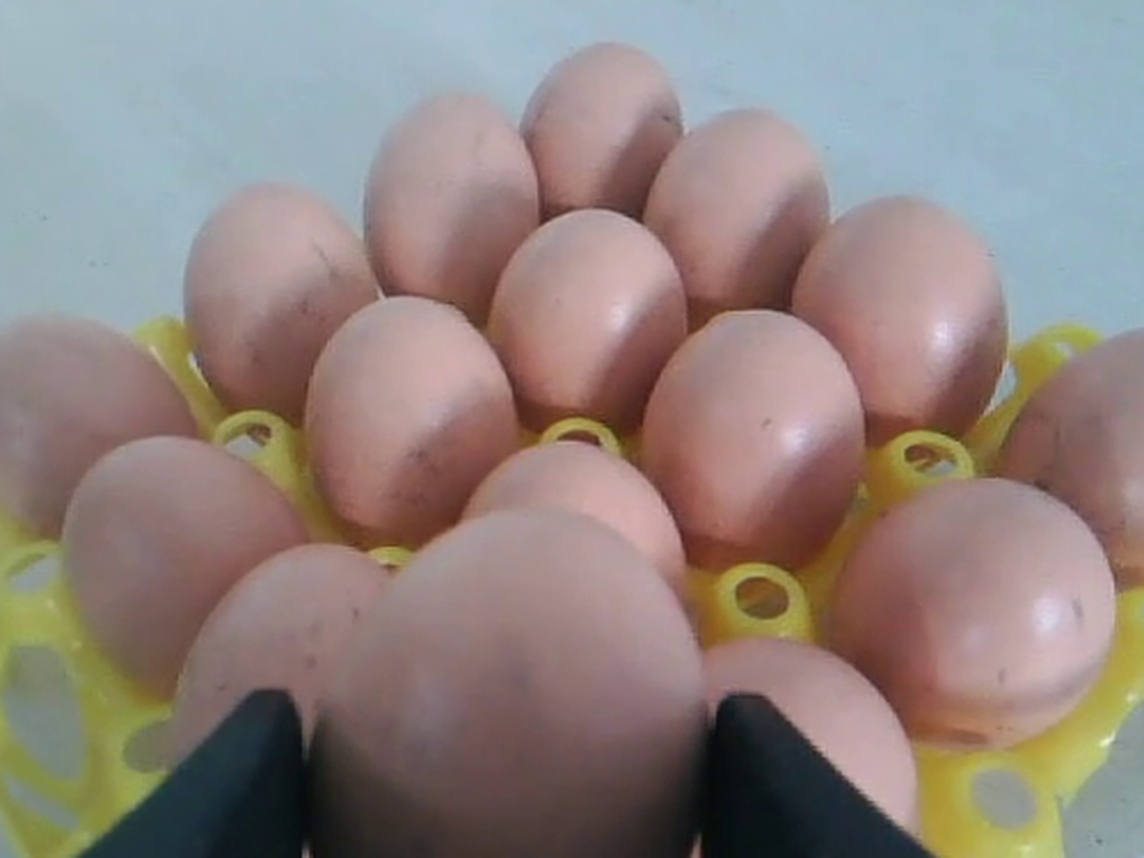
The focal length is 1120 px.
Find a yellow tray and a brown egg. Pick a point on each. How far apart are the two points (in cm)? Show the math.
Yellow tray: pixel (53, 815), depth ≈ 20.4 cm
Brown egg: pixel (898, 284), depth ≈ 21.9 cm
Gap across the image ≈ 18.5 cm
Depth gap = 21.9 - 20.4 = 1.5 cm
Straight-line distance = sqrt(gap across the image^2 + depth gap^2) = sqrt(18.5^2 + 1.5^2) = 18.6 cm
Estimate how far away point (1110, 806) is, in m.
0.215
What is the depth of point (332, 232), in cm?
23.9
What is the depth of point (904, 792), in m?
0.157
